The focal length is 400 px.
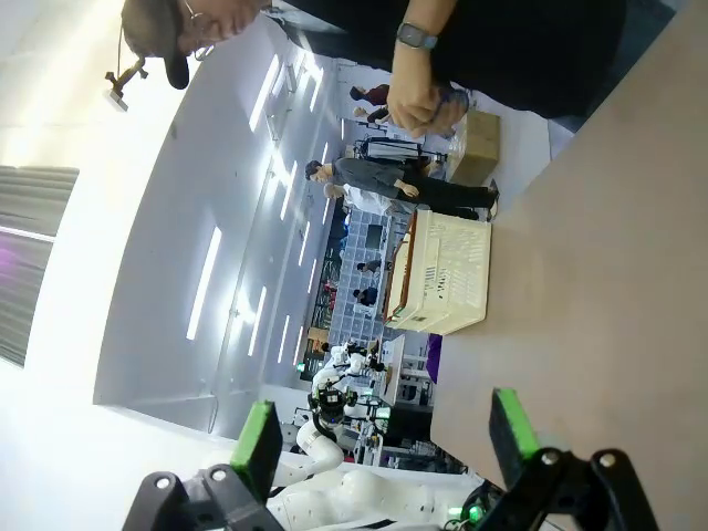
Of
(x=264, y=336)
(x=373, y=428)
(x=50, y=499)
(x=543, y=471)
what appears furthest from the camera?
(x=264, y=336)

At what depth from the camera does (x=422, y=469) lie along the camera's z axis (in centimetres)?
321.6

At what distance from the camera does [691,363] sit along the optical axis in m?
0.258

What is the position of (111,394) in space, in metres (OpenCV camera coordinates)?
(-1.443, 0.688, 1.959)

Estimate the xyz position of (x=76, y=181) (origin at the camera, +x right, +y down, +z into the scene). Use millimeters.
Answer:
(-1778, -590, 2047)

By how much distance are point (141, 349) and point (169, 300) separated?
43.7 centimetres

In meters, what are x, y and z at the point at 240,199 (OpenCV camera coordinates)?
(-1.087, -0.694, 3.519)

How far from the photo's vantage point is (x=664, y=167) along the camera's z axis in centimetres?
32.8

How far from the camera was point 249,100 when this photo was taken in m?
3.216

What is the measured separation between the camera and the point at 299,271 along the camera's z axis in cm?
544.5

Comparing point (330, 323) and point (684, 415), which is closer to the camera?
point (684, 415)

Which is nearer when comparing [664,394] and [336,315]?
[664,394]

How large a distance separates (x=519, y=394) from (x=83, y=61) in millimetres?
3453

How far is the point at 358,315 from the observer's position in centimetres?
528.1

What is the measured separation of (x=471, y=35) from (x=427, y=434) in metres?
2.705

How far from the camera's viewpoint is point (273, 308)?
16.353ft

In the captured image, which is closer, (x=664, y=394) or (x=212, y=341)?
(x=664, y=394)

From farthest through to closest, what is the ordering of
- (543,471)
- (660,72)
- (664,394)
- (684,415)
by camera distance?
1. (660,72)
2. (664,394)
3. (684,415)
4. (543,471)

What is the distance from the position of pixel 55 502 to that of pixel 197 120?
2620 mm

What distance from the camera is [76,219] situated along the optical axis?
78.40 inches

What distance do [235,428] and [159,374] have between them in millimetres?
2029

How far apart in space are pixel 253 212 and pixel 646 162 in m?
3.853

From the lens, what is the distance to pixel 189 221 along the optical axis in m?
2.680
